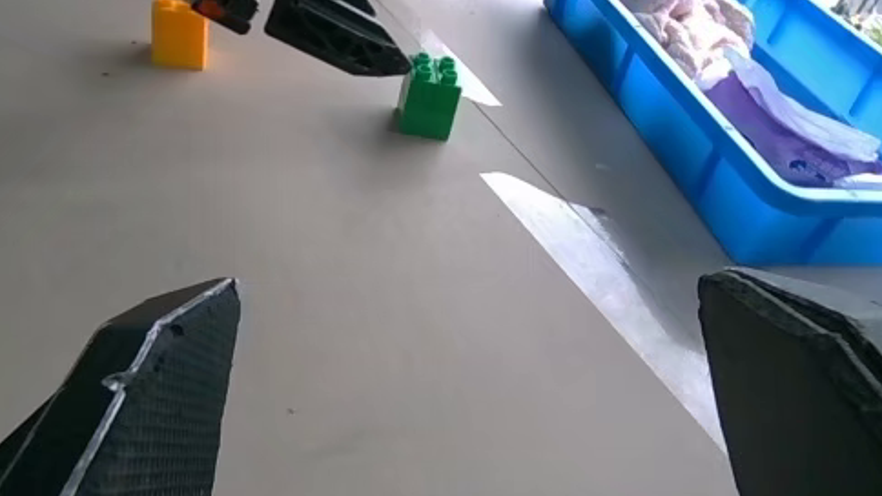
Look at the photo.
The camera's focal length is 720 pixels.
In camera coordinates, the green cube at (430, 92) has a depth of 15.9 in.
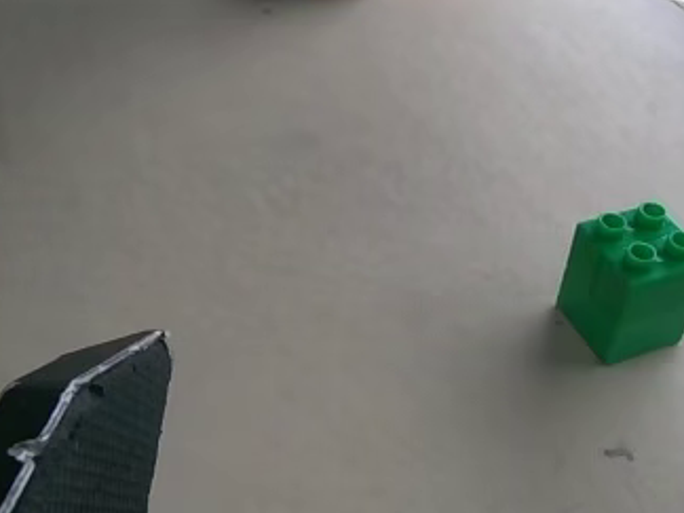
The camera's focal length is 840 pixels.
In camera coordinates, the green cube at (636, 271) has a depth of 9.6 in.
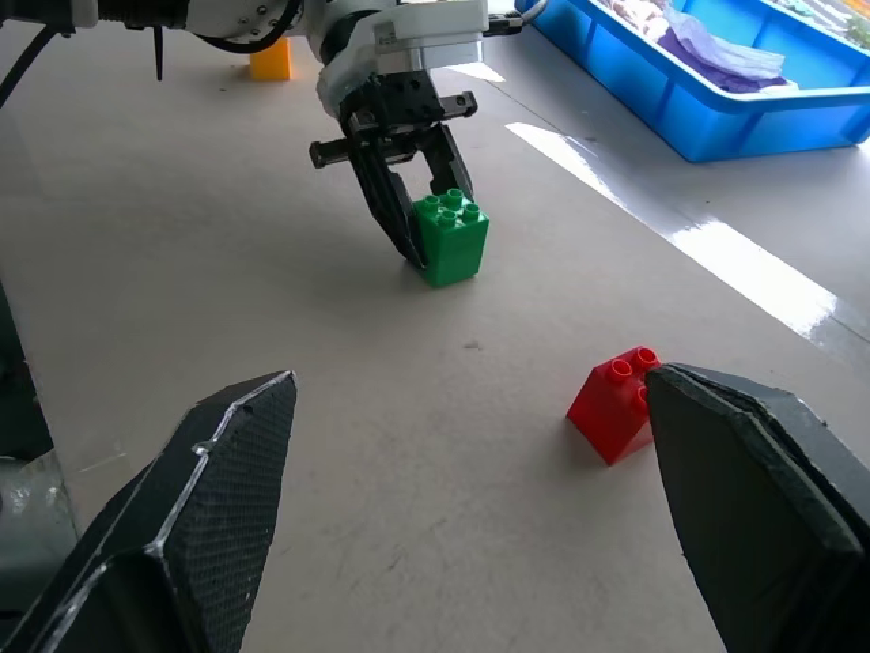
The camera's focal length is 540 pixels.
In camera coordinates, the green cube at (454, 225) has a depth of 10.6 in.
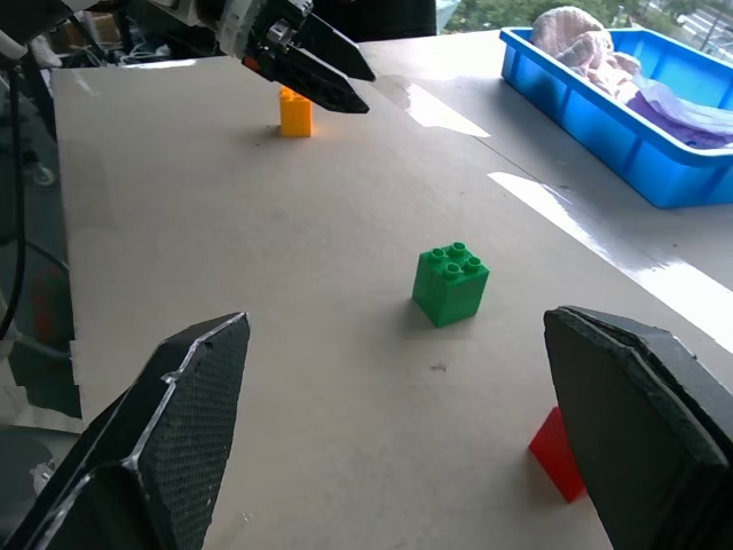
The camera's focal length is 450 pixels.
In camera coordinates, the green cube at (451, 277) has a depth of 10.0 in.
